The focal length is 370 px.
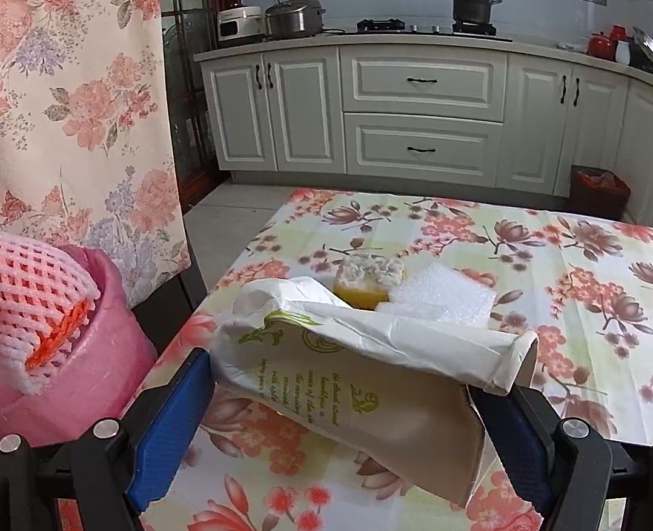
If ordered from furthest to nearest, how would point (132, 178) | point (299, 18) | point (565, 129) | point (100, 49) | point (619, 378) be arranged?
point (299, 18) > point (565, 129) > point (132, 178) > point (100, 49) > point (619, 378)

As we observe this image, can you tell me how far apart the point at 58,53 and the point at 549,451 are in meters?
0.647

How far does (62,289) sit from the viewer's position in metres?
0.159

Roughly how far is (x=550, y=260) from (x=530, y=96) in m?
1.307

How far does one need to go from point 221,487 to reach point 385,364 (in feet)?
0.633

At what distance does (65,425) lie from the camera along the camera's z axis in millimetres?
214

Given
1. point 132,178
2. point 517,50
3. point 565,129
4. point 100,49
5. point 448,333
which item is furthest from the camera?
point 565,129

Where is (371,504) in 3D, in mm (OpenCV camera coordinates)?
(27, 151, 201)

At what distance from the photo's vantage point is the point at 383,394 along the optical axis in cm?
10.0

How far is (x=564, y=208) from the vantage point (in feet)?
4.891

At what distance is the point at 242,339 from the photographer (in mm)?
110

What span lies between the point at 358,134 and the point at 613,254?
144.6 centimetres

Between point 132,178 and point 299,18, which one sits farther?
point 299,18

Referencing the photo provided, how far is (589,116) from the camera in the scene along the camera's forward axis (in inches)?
48.27

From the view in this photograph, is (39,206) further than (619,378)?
Yes

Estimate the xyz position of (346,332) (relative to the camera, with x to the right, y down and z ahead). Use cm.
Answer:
(0.5, 1.7, 9.6)

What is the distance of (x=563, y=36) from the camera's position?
1419 mm

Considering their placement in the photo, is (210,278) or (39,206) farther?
(210,278)

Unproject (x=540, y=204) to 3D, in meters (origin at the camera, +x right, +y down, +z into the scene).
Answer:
(1.009, -0.285, 1.550)

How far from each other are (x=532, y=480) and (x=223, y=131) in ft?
6.750

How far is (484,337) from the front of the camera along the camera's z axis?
88 mm

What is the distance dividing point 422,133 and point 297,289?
1623 mm

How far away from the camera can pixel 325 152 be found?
5.808 ft
